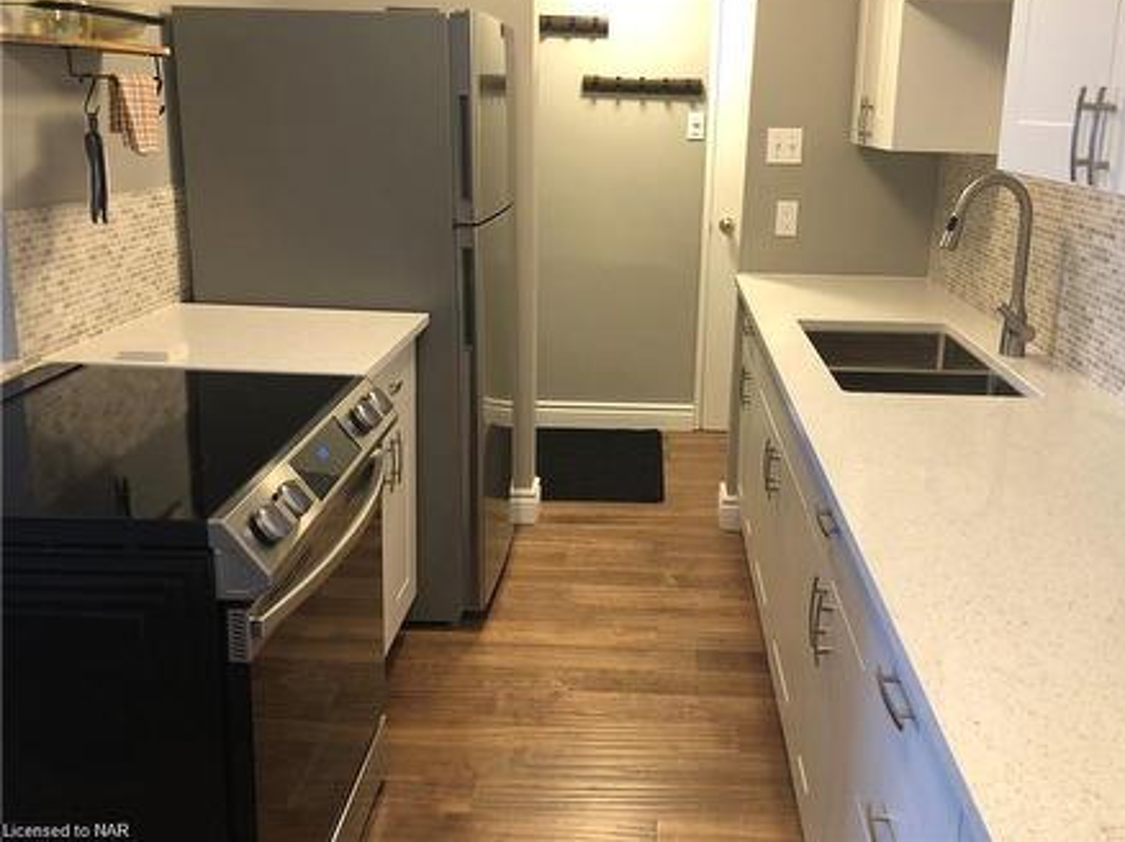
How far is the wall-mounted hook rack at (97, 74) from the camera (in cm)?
219.3
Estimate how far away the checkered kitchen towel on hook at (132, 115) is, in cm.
222.9
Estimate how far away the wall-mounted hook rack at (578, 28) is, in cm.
422.7
